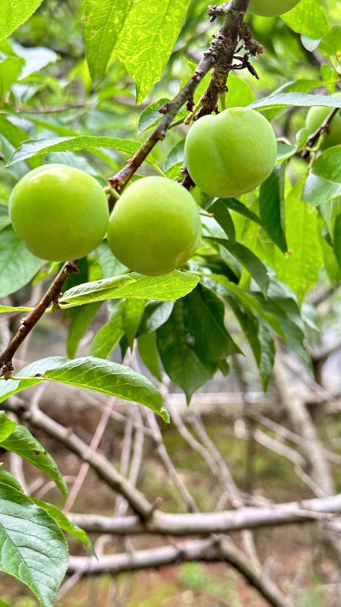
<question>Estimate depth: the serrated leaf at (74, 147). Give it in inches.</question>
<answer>13.9 in</answer>
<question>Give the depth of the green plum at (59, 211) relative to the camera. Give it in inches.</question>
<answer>11.5 in</answer>
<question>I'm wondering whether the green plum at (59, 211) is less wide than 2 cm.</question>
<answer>no</answer>
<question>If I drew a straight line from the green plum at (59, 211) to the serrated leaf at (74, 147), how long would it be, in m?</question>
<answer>0.074 m</answer>
